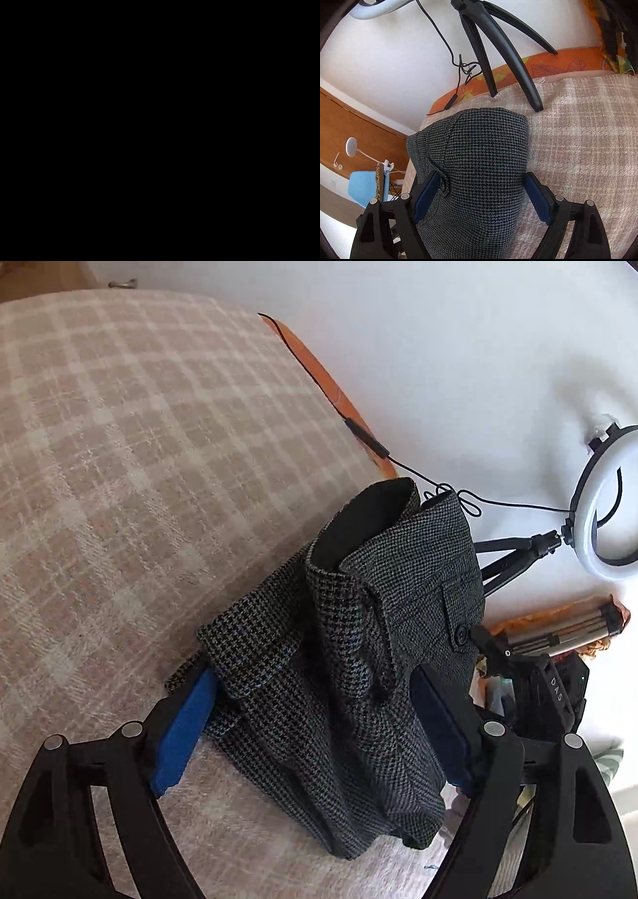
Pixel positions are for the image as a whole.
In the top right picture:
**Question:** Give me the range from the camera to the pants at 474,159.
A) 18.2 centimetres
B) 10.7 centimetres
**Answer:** B) 10.7 centimetres

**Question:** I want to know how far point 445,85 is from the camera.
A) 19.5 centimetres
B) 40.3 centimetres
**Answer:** B) 40.3 centimetres

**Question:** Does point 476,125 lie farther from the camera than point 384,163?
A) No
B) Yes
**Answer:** A) No

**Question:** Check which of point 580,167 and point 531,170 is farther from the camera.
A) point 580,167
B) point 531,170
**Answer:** B) point 531,170

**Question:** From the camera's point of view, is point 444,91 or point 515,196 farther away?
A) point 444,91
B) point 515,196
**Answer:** A) point 444,91

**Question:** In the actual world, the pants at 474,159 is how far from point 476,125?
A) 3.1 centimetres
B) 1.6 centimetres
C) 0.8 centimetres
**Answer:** A) 3.1 centimetres

